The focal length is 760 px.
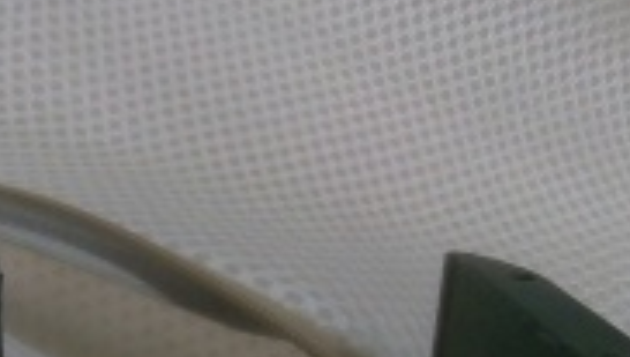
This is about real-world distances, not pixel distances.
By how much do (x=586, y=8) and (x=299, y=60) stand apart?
0.071 meters

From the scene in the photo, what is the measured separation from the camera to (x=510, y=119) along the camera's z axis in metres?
0.205

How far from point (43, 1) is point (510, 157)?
0.396 ft

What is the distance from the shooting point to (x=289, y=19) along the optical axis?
0.203 meters

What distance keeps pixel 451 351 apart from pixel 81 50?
122mm

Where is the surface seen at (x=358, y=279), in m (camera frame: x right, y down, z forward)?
(0.008, 0.021, 0.162)

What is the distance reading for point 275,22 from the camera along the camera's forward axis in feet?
0.661

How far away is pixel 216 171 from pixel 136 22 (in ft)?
0.148

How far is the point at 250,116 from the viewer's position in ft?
0.616

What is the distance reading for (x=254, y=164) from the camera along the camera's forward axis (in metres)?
0.180

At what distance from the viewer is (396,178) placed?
19.0 centimetres

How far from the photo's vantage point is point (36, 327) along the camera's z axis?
0.427ft

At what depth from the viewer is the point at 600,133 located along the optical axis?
8.06 inches

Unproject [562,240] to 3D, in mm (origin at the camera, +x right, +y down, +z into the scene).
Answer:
(56, 15, 192)

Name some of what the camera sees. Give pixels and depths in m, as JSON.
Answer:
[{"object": "zipper", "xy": [109, 251], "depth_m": 0.131}]
